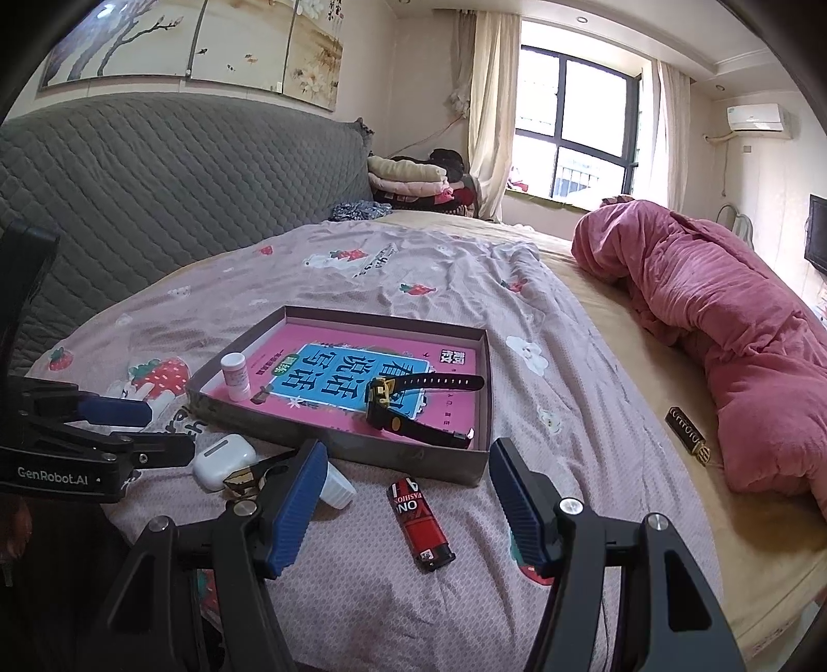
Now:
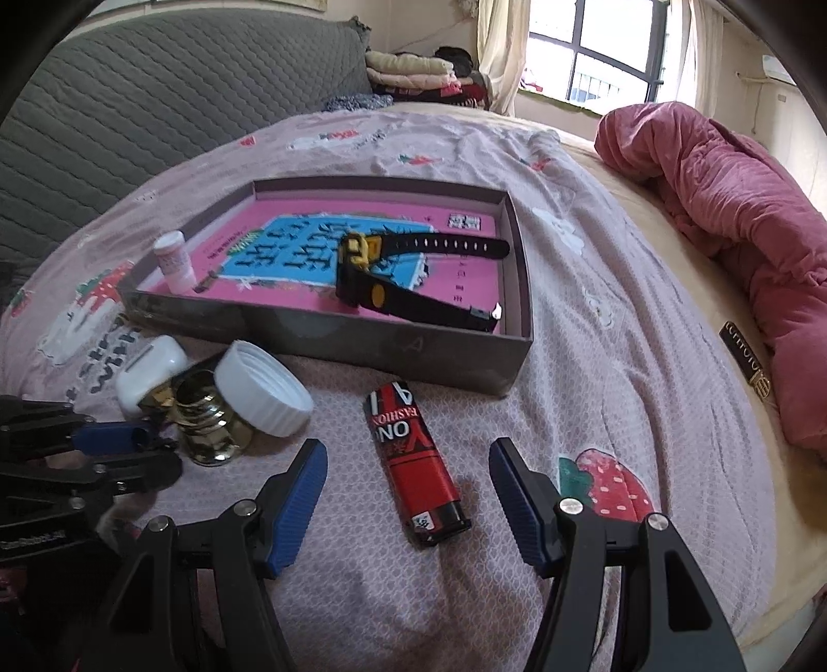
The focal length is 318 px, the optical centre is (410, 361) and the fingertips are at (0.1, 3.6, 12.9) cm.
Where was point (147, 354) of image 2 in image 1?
[223, 446]
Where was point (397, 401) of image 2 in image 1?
[409, 489]
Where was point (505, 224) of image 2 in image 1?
[482, 359]
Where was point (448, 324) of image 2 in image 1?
[439, 444]
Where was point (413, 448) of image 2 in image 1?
[419, 515]
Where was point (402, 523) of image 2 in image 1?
[414, 558]
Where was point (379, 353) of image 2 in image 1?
[396, 460]
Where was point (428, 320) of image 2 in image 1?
[427, 440]
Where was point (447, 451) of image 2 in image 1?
[440, 518]
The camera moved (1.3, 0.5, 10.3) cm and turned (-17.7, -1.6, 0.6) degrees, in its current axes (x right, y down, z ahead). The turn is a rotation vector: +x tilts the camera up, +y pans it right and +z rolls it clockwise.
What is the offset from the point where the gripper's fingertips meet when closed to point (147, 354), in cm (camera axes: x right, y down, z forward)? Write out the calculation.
In image 1: (223, 446)
Lens distortion: too large to triangulate
Estimated depth: about 15.5 cm
Right of the camera: about -17.2 cm
Down from the camera: about -0.4 cm
From the fingertips = (right, down, depth) - fingertips = (-17.2, -0.4, 15.5) - (0.1, 3.6, 12.9) = (-17.3, -4.0, 2.6) cm
Between the fingers? no
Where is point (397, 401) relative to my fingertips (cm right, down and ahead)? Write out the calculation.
In image 1: (409, 489)
Lens distortion: small
With the camera's turn undone = (409, 489) rotated by (17.7, 1.6, -0.6) degrees = (418, 384)
Disparity in x = 418 - 397 = 21 px
Pixels from centre = 418 - 410 = 8 px
Depth = (focal length * move right - pixels from centre * move ahead) / disparity = (318 * 1.3 - 8 * 10.3) / 21 = (413.4 - 82.4) / 21 = 331 / 21 = 15.8 cm
Right of the camera = (x - centre x) * depth / focal length = (397 - 410) * 15.8 / 318 = -0.6 cm
Down from the camera = (y - centre y) * depth / focal length = (401 - 361) * 15.8 / 318 = 2.0 cm
From the fingertips = (right, down, depth) - fingertips = (-0.6, 2.0, 15.8) - (0.1, 3.6, 12.9) = (-0.7, -1.6, 2.9) cm
Between the fingers? no
